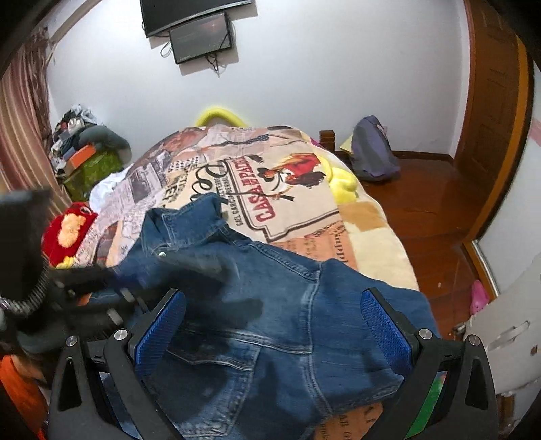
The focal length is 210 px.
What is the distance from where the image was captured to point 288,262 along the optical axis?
317 mm

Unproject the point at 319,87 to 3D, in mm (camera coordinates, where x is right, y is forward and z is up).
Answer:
(322, 1184, 983)

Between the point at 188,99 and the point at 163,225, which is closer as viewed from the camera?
the point at 163,225

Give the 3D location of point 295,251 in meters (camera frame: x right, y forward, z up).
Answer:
(0.036, 0.339, -0.039)

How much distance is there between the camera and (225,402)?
6.19 inches

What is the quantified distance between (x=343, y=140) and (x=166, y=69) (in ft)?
4.823

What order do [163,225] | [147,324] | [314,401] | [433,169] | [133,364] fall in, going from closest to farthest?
[133,364]
[147,324]
[314,401]
[163,225]
[433,169]

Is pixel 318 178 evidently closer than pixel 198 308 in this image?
No

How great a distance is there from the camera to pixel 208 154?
2.076 feet

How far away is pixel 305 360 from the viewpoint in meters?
0.204

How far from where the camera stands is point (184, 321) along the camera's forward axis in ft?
0.845

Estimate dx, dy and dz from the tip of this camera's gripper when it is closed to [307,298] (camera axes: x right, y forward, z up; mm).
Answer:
(45, 132, -56)

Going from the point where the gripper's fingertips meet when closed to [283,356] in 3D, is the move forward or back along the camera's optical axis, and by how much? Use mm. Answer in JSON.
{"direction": "forward", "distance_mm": 82}

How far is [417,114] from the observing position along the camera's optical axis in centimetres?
122.6

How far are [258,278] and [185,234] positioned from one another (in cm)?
16.0

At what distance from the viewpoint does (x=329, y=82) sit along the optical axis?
45.21 inches

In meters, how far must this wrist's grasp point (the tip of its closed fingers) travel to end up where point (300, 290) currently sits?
0.164

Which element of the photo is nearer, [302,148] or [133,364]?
[133,364]

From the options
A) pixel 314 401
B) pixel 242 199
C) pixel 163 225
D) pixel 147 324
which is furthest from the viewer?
pixel 242 199

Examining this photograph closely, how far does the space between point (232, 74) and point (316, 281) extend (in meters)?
1.438

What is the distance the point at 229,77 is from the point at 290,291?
144.5 cm

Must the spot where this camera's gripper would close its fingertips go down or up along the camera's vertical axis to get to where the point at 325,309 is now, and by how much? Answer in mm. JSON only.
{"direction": "down", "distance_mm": 63}

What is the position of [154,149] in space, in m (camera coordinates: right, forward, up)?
(-0.506, 0.737, 0.336)

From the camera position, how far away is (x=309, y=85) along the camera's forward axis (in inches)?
46.41

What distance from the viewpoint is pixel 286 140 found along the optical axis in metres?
0.658

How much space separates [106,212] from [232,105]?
3.739ft

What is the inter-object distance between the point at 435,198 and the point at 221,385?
1.622 meters
